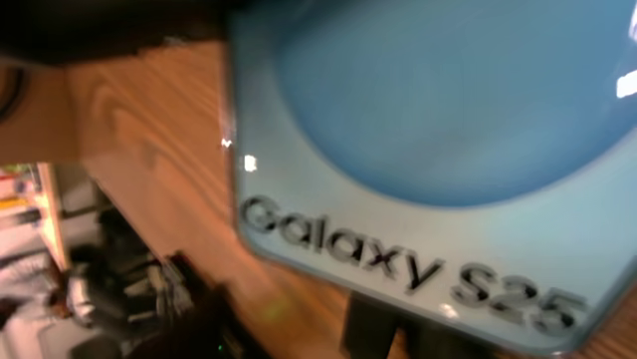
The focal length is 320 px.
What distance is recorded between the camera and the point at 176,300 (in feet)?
1.279

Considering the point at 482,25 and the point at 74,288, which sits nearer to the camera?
the point at 482,25

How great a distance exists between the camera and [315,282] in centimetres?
25.8

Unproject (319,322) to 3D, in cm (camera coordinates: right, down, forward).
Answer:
(0.4, 11.9, 26.6)

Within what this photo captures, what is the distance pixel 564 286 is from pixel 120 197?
0.605m

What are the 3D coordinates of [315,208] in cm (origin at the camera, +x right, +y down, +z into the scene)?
(0.0, 0.6, 6.0)

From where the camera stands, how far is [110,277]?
6.780ft

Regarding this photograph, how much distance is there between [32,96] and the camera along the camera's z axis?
56.7 centimetres

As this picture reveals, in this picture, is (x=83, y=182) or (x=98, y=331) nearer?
(x=83, y=182)

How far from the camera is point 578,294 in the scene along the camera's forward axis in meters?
0.047

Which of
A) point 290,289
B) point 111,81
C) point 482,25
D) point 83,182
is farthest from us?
point 83,182

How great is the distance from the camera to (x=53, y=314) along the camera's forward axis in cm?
208.7

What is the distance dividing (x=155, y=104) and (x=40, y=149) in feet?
1.315

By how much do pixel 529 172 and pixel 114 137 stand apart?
55.5 cm

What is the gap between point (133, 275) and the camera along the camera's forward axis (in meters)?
2.244

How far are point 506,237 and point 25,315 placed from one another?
282.0cm

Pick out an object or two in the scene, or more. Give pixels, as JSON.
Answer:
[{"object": "dark plug", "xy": [377, 324]}]

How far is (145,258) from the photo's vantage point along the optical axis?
226.0cm
